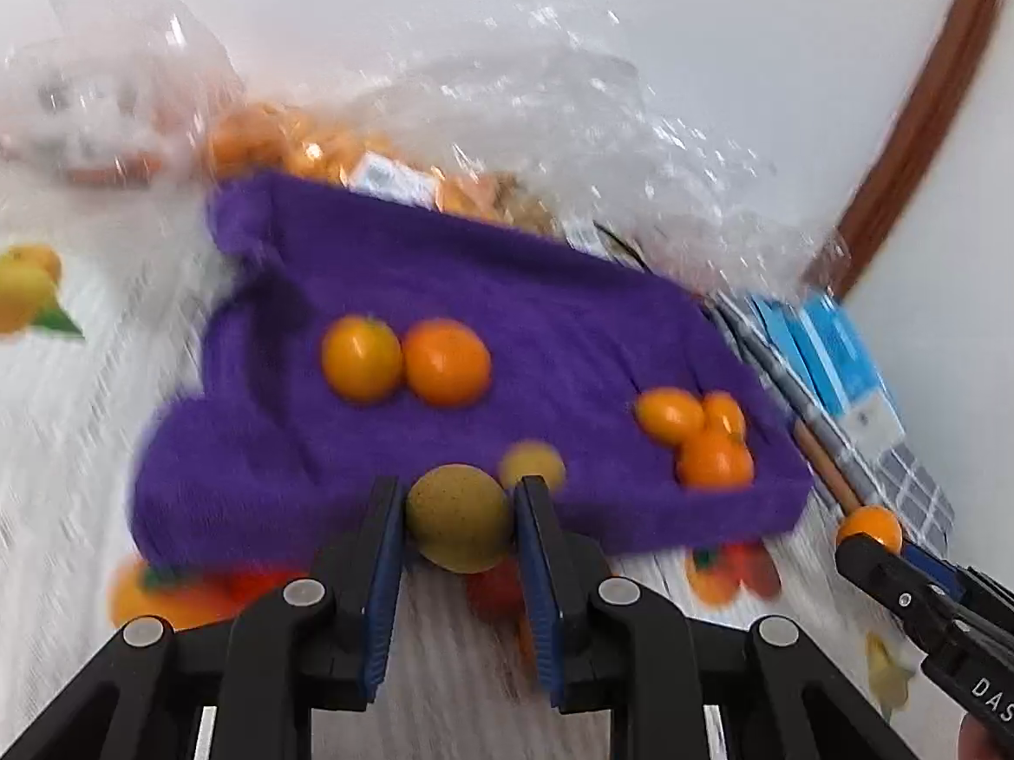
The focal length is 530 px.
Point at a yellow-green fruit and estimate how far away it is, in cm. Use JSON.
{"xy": [459, 519], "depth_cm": 10.9}
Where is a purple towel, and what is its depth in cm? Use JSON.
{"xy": [251, 472], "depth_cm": 14.3}
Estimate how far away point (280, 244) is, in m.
0.269
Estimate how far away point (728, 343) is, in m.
0.391
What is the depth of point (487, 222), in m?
0.342
